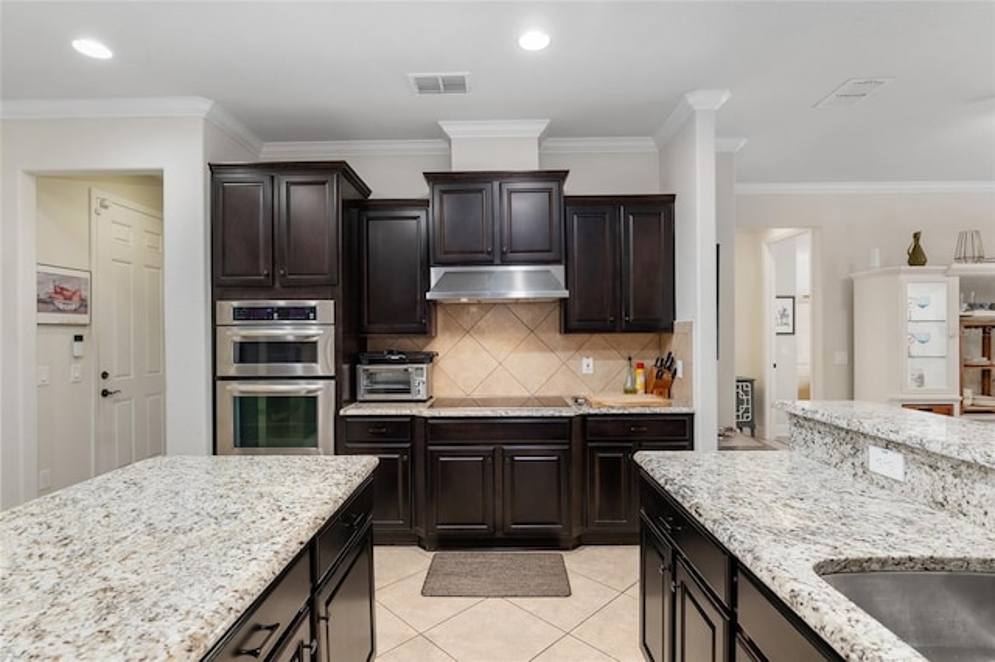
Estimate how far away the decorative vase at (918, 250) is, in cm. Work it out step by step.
Edge pixels: (917, 231), (917, 266)
Actual size ~ 32.9 cm
Size in pixels = 266 - 231 = 35 px
Focal length ~ 500 px
Depth = focal length * actual size / size in pixels = 500 * 32.9 / 35 = 470.0 cm
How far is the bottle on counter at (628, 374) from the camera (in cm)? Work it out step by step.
Edge pixels: (629, 355), (629, 394)
Actual size ~ 29.0 cm
Size in pixels = 394 - 355 = 39 px
Depth = focal length * actual size / size in pixels = 500 * 29.0 / 39 = 371.8 cm
